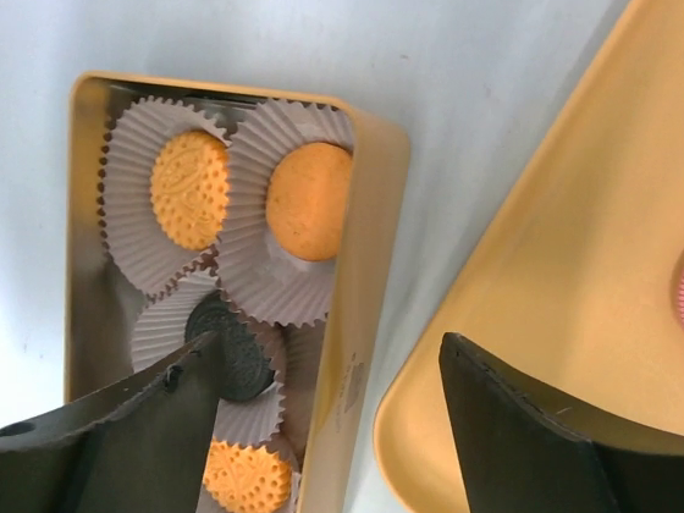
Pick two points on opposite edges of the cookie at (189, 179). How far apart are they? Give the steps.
Real size ~ 4.6 cm
Opposite edges: (189, 132), (189, 248)
Size in pixels = 248 - 132 = 116 px
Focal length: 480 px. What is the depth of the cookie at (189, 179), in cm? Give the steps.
Depth = focal length * real size / size in pixels = 480 * 4.6 / 116 = 19.0 cm
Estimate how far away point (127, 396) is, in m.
0.09
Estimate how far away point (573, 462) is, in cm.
6.8
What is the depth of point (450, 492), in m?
0.18
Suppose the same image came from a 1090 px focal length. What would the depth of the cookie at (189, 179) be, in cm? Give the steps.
Depth = focal length * real size / size in pixels = 1090 * 4.6 / 116 = 43.2 cm
